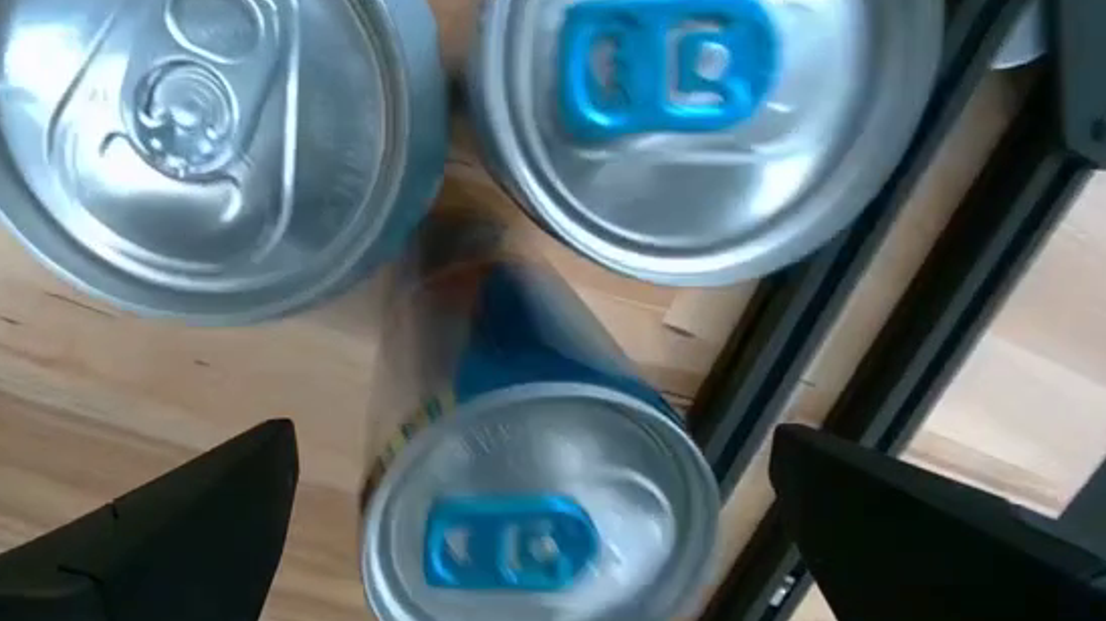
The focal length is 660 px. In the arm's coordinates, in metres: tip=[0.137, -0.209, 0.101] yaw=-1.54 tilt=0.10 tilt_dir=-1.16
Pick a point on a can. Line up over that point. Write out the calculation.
Can: pixel (196, 111)
Where the gripper would land: (551, 446)
Gap right in the image ≈ -0.045 m
Gap up in the image ≈ 0.053 m
Image right, in the arm's axes = (cos(yaw), sin(yaw)) = (cos(-1.54), sin(-1.54)) = (0.031, -1.000)
Image up, in the arm's axes = (-sin(yaw), cos(yaw)) = (1.000, 0.031)
Move = gap right * image right + gap up * image up = -0.045 * (0.031, -1.000) + 0.053 * (1.000, 0.031) = (0.052, 0.047) m
Target = tip + move = (0.137, -0.209) + (0.052, 0.047) = (0.189, -0.162) m
Distance to move = sqrt(0.052^2 + 0.047^2) = 0.070 m
Lined up before the move (within 0.02 m)? 0.070 >= 0.02, so no
